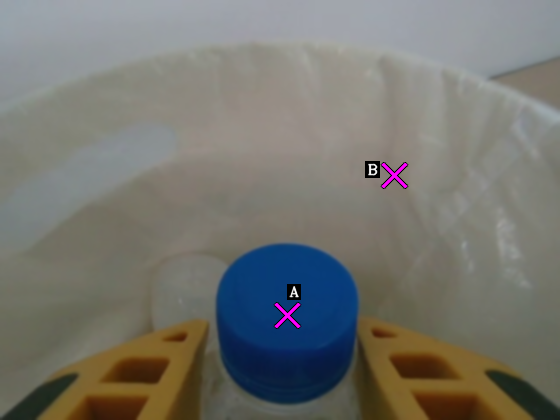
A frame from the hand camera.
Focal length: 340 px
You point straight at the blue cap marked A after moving 2 mm right and 22 mm up.
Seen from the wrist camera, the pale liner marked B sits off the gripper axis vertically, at 14 mm up.
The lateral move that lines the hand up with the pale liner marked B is 55 mm right.
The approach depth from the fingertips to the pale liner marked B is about 85 mm.
